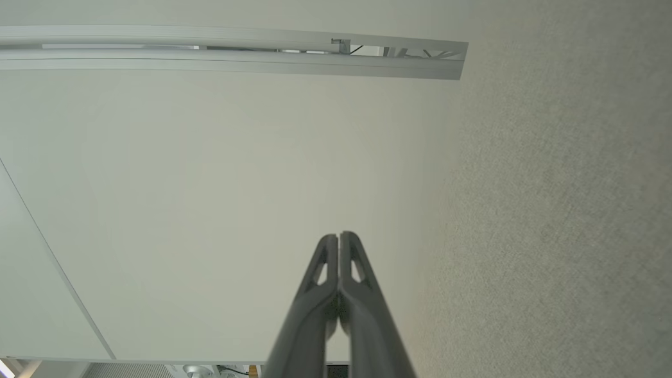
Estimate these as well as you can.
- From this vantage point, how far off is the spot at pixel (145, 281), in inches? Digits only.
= 34.8
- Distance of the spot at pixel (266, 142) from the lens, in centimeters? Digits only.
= 68.3
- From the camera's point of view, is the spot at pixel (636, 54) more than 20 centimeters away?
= No
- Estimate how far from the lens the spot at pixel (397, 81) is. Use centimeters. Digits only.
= 61.6
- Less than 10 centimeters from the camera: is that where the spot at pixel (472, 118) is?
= No
